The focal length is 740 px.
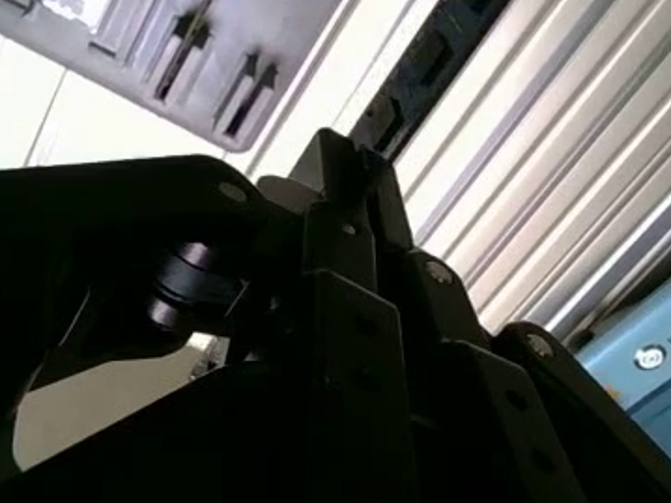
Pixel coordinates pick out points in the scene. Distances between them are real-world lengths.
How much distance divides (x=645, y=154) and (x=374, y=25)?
0.516ft

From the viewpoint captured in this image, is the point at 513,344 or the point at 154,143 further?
the point at 154,143

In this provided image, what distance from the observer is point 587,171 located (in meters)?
0.386

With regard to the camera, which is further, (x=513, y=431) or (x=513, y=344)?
(x=513, y=344)

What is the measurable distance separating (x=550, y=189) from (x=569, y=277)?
0.059 m

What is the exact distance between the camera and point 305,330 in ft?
0.292

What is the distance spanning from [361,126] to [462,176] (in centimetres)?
23.2

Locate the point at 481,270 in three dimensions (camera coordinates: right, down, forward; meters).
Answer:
(0.081, 0.010, 0.417)

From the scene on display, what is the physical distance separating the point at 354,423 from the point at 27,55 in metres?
0.322

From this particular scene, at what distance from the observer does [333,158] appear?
0.476 ft

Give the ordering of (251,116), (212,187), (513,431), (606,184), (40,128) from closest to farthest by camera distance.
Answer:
(513,431) < (212,187) < (251,116) < (40,128) < (606,184)

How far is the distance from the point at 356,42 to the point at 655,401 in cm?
26.3

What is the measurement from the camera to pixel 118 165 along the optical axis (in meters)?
0.101

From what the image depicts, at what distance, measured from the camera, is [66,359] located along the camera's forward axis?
9.3 cm

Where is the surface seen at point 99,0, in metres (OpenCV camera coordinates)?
(-0.102, -0.108, 0.310)

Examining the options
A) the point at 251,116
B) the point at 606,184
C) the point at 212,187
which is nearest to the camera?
the point at 212,187

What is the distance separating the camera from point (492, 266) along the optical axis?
0.417 m

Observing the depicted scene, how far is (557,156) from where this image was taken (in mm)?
381

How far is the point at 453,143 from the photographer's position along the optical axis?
374mm

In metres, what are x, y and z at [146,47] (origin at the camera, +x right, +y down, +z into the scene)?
(-0.086, -0.093, 0.330)

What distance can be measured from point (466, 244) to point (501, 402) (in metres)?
0.322

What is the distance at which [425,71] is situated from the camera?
146 millimetres

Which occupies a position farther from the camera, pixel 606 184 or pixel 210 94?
pixel 606 184
